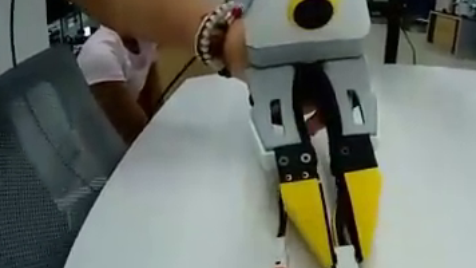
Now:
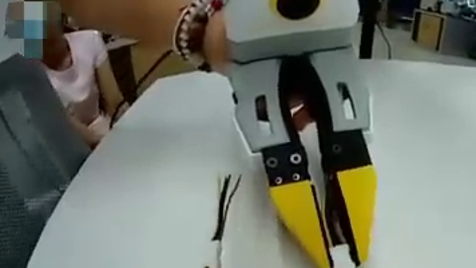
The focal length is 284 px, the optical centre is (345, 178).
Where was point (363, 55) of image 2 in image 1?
[387, 60]
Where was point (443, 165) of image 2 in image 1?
out of view
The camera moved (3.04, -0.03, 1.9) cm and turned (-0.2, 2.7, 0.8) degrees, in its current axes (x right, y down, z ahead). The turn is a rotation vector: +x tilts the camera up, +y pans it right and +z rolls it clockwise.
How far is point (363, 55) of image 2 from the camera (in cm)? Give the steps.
In image 1: (387, 60)
Lens distortion: too large to triangulate
Depth ≈ 70.9 cm
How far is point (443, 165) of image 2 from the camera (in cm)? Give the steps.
In image 1: out of view, so can't triangulate
Depth ≈ 25.7 cm
